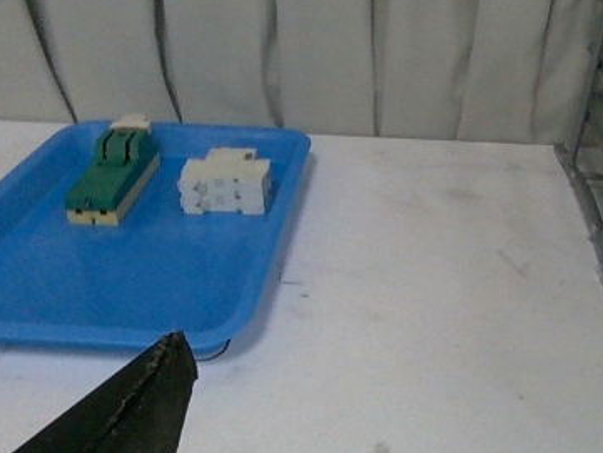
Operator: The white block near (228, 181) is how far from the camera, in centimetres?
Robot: 60.4 cm
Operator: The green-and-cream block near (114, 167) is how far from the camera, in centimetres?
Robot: 65.3 cm
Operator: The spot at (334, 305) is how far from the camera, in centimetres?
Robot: 51.2 cm
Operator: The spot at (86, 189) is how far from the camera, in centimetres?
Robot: 62.6 cm
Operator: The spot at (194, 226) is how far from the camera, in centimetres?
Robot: 60.9 cm
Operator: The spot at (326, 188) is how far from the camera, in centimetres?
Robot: 66.1 cm
